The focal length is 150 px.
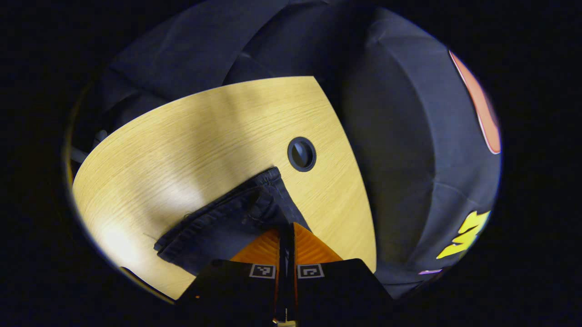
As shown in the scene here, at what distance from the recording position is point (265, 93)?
19.8cm

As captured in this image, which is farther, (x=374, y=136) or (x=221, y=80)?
(x=221, y=80)

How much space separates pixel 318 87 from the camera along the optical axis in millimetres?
276

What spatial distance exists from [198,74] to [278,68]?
0.248 metres

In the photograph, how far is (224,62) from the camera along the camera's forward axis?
273 millimetres

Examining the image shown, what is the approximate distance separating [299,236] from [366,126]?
0.268 metres

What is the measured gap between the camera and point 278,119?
20.9 centimetres

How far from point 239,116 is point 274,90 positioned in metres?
0.083

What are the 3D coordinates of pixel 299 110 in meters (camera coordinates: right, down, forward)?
(0.016, -0.109, 0.234)

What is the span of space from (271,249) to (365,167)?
0.309 meters

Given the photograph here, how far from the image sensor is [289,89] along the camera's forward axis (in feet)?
0.739

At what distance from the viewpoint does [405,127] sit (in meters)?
0.185

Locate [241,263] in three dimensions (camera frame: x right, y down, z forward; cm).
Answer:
(-2.9, 6.5, 6.3)

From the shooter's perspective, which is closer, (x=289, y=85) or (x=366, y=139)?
(x=289, y=85)

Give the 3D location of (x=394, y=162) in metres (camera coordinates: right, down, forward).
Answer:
(0.212, -0.008, 0.242)

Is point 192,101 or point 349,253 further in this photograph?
point 349,253

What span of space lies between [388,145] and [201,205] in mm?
327

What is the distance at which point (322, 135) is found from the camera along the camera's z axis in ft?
0.872

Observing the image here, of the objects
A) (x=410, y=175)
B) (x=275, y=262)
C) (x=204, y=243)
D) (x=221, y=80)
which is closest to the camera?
(x=275, y=262)

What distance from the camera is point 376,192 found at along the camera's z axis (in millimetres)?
326

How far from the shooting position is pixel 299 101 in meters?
0.236

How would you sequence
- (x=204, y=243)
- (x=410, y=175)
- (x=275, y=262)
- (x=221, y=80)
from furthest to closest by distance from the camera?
1. (x=221, y=80)
2. (x=410, y=175)
3. (x=204, y=243)
4. (x=275, y=262)

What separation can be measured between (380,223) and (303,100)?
448 millimetres
